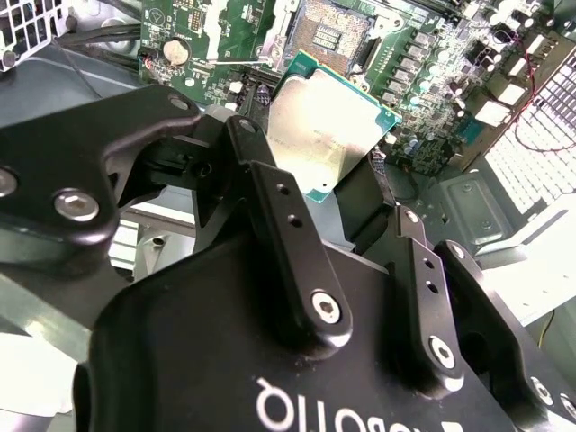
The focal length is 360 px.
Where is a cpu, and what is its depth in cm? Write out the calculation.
Pixel: (326, 126)
Endpoints: (272, 101), (359, 160)
Size in pixels = √((359 - 272)² + (160 - 101)²) = 105 px
Actual size ≈ 4.5 cm
Depth = focal length × actual size / size in pixels = 360 × 4.5 / 105 = 15.4 cm
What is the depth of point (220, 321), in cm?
6.3
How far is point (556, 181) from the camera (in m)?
0.242
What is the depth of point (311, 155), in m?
0.154
